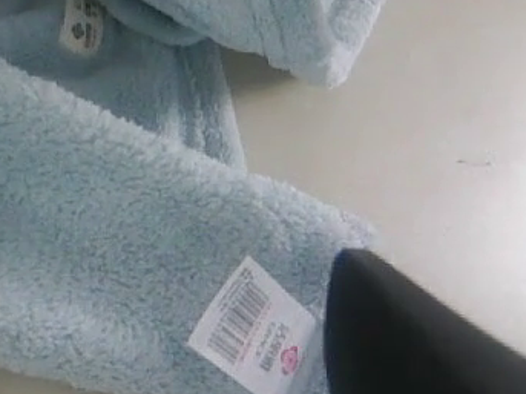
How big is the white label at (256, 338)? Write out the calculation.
Actual span ≈ 3.0 cm
Edge pixels: (229, 375), (289, 295)
Span in pixels = sqrt((289 - 229)^2 + (375 - 295)^2) = 100 px
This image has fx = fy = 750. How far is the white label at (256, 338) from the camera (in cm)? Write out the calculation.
Distance = focal length * actual span / span in pixels = 750 * 3.0 / 100 = 22.5 cm
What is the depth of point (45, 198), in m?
0.226
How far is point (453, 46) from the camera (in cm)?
38.9
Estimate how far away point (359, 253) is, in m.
0.116
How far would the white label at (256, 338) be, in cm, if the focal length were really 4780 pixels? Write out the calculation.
Distance = focal length * actual span / span in pixels = 4780 * 3.0 / 100 = 143.4 cm
